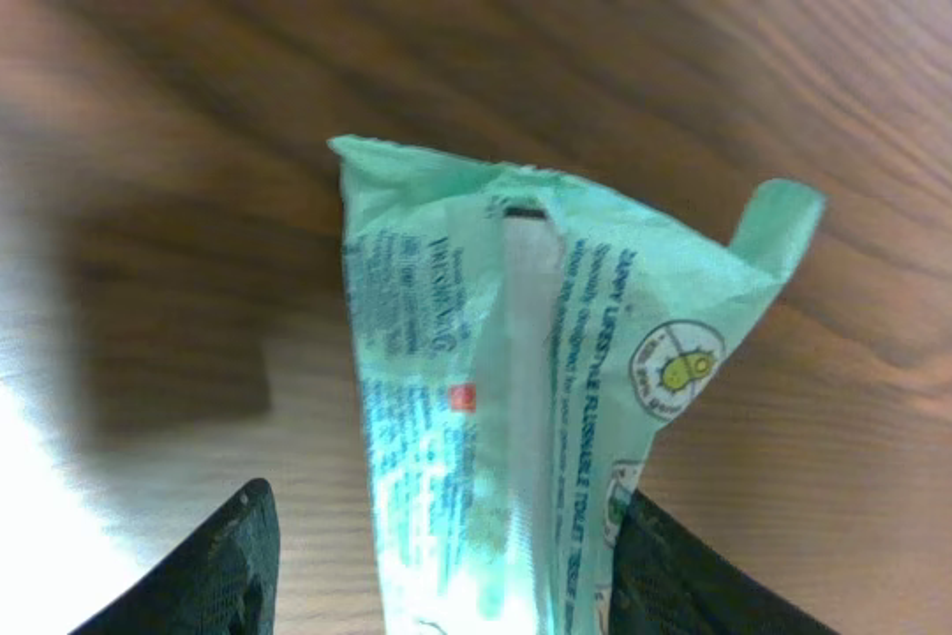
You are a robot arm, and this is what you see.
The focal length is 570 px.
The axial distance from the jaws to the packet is 0.009 m.
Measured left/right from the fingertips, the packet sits 0.022 m right.
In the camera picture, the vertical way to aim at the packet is up.
